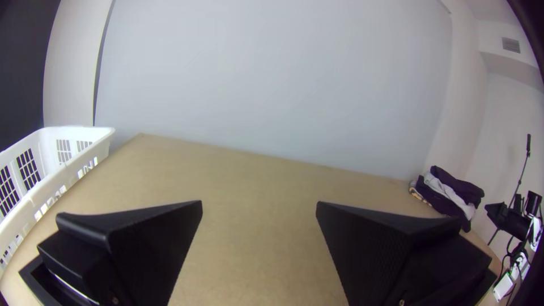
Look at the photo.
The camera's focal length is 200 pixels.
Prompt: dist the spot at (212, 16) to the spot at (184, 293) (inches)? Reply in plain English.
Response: The direct distance between the spot at (212, 16) and the spot at (184, 293) works out to 30.8 in.

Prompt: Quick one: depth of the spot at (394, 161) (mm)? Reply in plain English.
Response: The distance between the lens and the spot at (394, 161) is 848 mm.

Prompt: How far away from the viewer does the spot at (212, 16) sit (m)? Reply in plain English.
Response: The spot at (212, 16) has a depth from the camera of 0.568 m.

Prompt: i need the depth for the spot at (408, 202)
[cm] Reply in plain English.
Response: The depth of the spot at (408, 202) is 48.8 cm.

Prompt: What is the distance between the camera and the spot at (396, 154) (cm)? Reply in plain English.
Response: The distance between the lens and the spot at (396, 154) is 83.3 cm.

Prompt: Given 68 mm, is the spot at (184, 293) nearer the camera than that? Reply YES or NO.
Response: NO

